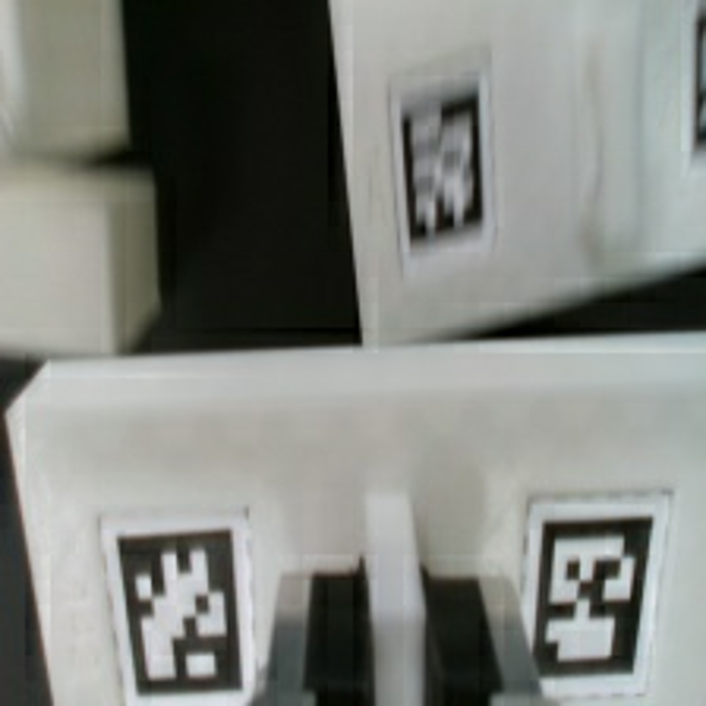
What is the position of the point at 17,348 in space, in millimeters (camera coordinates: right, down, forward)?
(-80, 0, 117)

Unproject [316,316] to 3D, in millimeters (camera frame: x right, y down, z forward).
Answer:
(-12, -5, 148)

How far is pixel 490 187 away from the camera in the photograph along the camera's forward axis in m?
0.13

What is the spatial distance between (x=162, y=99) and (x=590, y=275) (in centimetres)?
11.9

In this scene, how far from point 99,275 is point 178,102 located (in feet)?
0.12

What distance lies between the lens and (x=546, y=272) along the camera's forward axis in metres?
0.13

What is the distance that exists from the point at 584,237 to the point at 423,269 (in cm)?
4.2

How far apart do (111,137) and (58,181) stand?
0.02 m

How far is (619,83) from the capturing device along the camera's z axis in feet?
0.41

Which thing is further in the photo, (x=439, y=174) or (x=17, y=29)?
(x=439, y=174)

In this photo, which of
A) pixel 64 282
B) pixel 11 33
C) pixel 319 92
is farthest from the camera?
pixel 319 92

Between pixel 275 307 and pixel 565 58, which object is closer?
pixel 565 58

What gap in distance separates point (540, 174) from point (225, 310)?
0.296 ft

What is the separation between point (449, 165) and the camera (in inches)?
5.04

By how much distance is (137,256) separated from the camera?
13.0cm

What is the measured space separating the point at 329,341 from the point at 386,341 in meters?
0.02

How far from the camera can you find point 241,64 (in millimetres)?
135

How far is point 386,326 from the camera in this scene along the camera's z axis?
0.443 feet

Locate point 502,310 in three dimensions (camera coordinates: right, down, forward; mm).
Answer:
(39, -6, 134)

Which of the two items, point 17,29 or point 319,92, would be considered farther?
point 319,92

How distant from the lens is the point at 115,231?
11.8 cm

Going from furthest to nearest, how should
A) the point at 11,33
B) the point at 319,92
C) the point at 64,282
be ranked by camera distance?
the point at 319,92
the point at 64,282
the point at 11,33

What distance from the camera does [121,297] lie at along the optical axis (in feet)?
0.40
